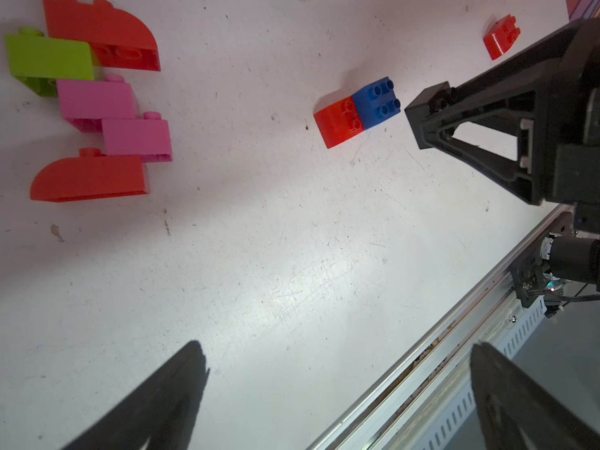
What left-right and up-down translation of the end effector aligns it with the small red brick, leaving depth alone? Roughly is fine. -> right by 23 centimeters; up by 11 centimeters
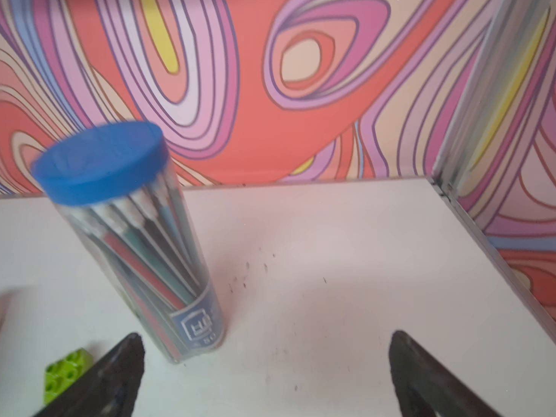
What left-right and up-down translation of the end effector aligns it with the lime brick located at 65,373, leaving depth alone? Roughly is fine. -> left by 19 centimeters; down by 15 centimeters
